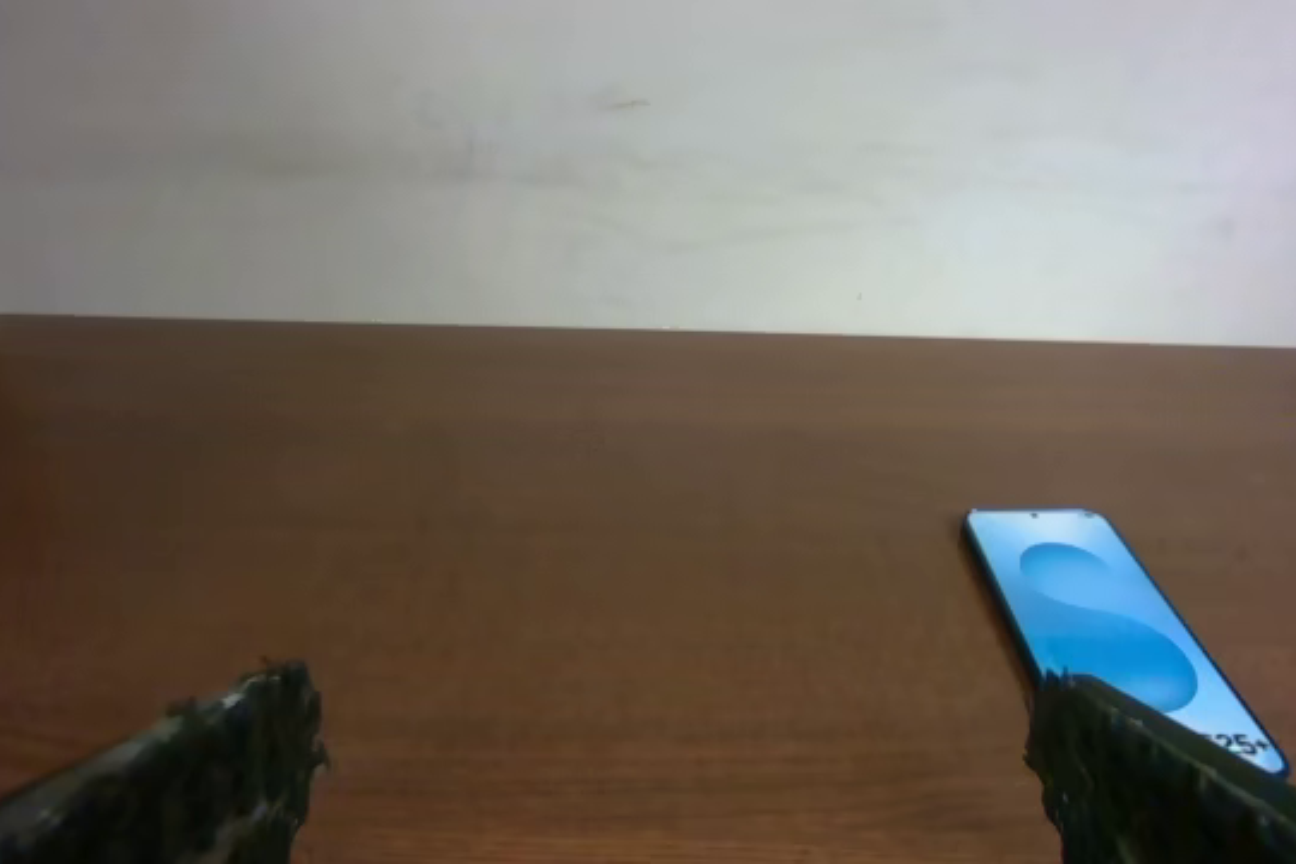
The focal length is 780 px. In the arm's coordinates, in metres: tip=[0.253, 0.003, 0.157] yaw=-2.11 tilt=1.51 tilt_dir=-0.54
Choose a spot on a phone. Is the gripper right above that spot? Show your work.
Phone: at (1098, 625)
Going straight down, the gripper lands: below the image
Gap right in the image ≈ 0.178 m
Gap up in the image ≈ 0.187 m
Image right, in the arm's axes = (cos(yaw), sin(yaw)) = (cos(-2.11), sin(-2.11)) = (-0.513, -0.858)
Image up, in the arm's axes = (-sin(yaw), cos(yaw)) = (0.858, -0.513)
Move = gap right × image right + gap up × image up = 0.178 × (-0.513, -0.858) + 0.187 × (0.858, -0.513) = (0.069, -0.249) m
Target = tip + move = (0.253, 0.003) + (0.069, -0.249) = (0.322, -0.246) m
Length of the move = √(0.069² + (-0.249)²) = 0.258 m
Lined up (within 0.02 m)? 0.258 ≥ 0.02, so no
